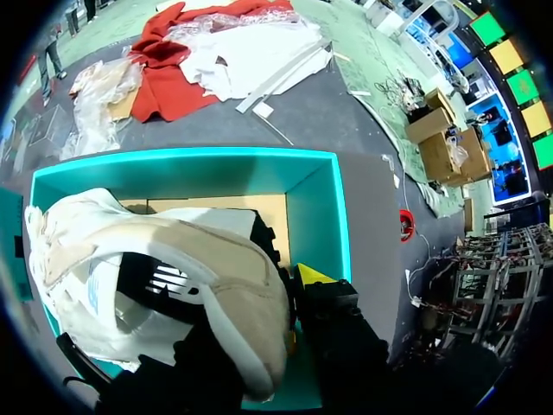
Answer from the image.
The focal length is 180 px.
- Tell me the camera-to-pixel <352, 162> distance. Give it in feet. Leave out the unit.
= 1
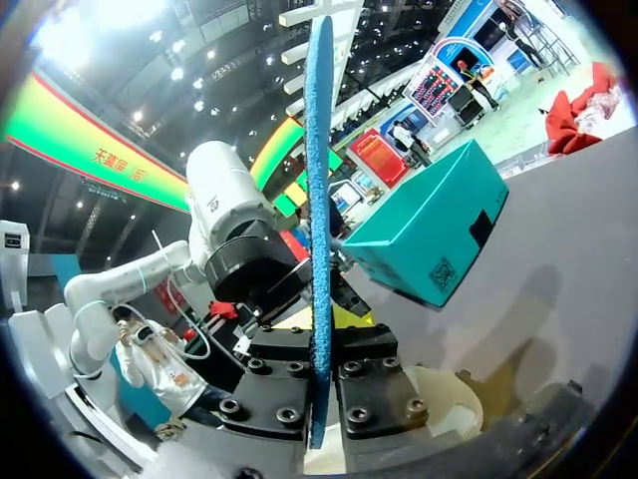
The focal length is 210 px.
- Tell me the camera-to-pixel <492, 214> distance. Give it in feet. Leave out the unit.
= 1
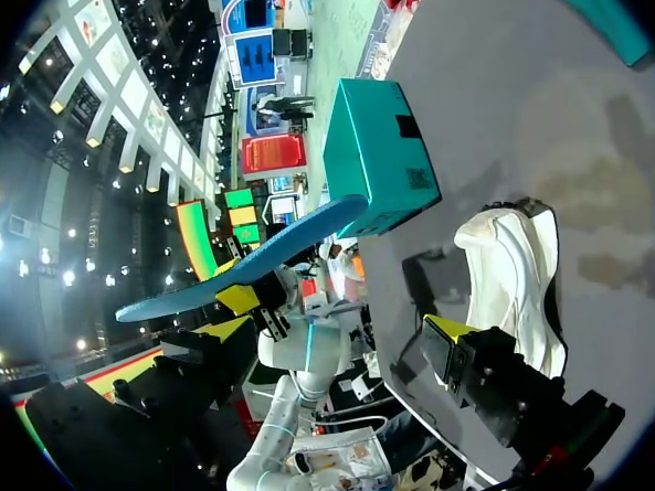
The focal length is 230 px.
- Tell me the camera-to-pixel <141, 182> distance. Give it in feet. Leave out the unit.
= 17
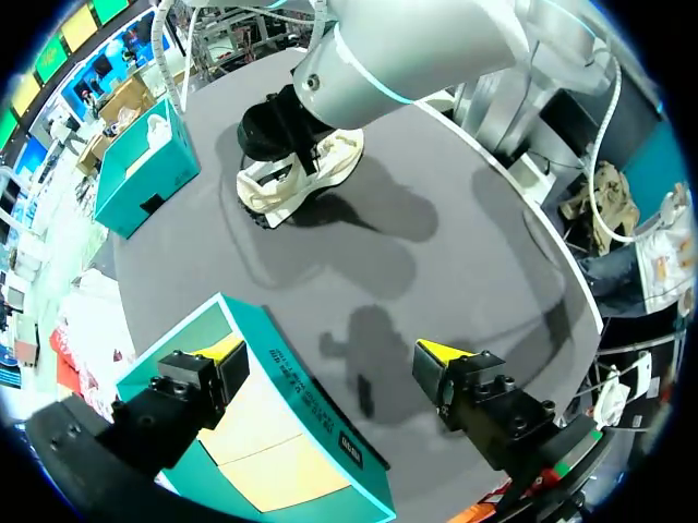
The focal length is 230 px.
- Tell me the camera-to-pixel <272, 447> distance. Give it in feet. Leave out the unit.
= 1
